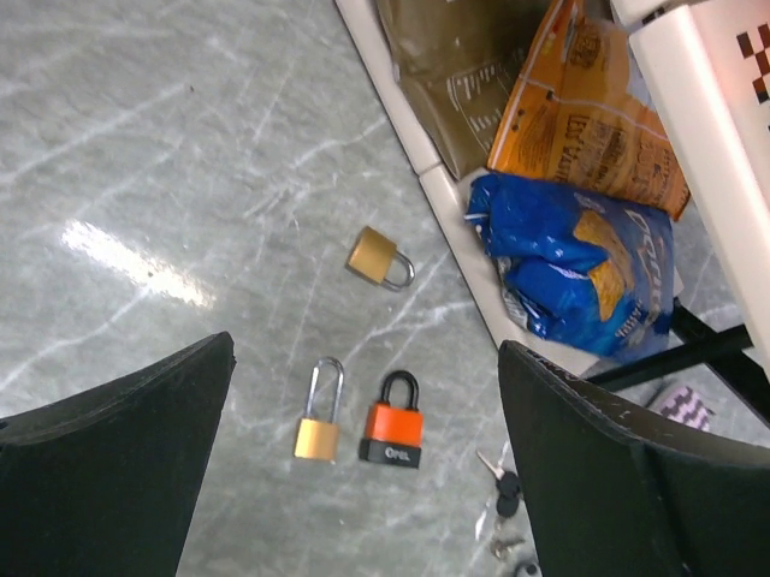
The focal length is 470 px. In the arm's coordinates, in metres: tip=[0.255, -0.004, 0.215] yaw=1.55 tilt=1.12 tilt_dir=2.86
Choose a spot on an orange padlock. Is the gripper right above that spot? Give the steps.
Orange padlock: at (391, 441)
Spot straight below the gripper: (241, 361)
Offset right in the picture ≈ 0.108 m
Offset up in the picture ≈ -0.058 m
Picture right, in the arm's axes = (cos(yaw), sin(yaw)) = (cos(1.55), sin(1.55)) = (0.021, 1.000)
Picture up, in the arm's axes = (-sin(yaw), cos(yaw)) = (-1.000, 0.021)
Move = offset right * picture right + offset up * picture up = 0.108 * (0.021, 1.000) + (-0.058) * (-1.000, 0.021) = (0.060, 0.107) m
Goal = tip + move = (0.255, -0.004) + (0.060, 0.107) = (0.315, 0.103) m
Distance to move = sqrt(0.060^2 + 0.107^2) = 0.123 m
Lined up (within 0.02 m)? 0.123 >= 0.02, so no
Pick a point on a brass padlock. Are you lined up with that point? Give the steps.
Brass padlock: at (317, 438)
Spot straight below the gripper: (241, 361)
Offset right in the picture ≈ 0.053 m
Offset up in the picture ≈ -0.054 m
Picture right, in the arm's axes = (cos(yaw), sin(yaw)) = (cos(1.55), sin(1.55)) = (0.021, 1.000)
Picture up, in the arm's axes = (-sin(yaw), cos(yaw)) = (-1.000, 0.021)
Move = offset right * picture right + offset up * picture up = 0.053 * (0.021, 1.000) + (-0.054) * (-1.000, 0.021) = (0.055, 0.052) m
Goal = tip + move = (0.255, -0.004) + (0.055, 0.052) = (0.310, 0.048) m
Distance to move = sqrt(0.055^2 + 0.052^2) = 0.076 m
Lined up (within 0.02 m)? 0.076 >= 0.02, so no
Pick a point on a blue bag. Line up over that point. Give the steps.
Blue bag: at (584, 257)
Spot straight below the gripper: (241, 361)
Offset right in the picture ≈ 0.204 m
Offset up in the picture ≈ 0.072 m
Picture right, in the arm's axes = (cos(yaw), sin(yaw)) = (cos(1.55), sin(1.55)) = (0.021, 1.000)
Picture up, in the arm's axes = (-sin(yaw), cos(yaw)) = (-1.000, 0.021)
Move = offset right * picture right + offset up * picture up = 0.204 * (0.021, 1.000) + 0.072 * (-1.000, 0.021) = (-0.068, 0.206) m
Goal = tip + move = (0.255, -0.004) + (-0.068, 0.206) = (0.187, 0.202) m
Distance to move = sqrt((-0.068)^2 + 0.206^2) = 0.217 m
Lined up to begin with (within 0.02 m)? 0.217 >= 0.02, so no
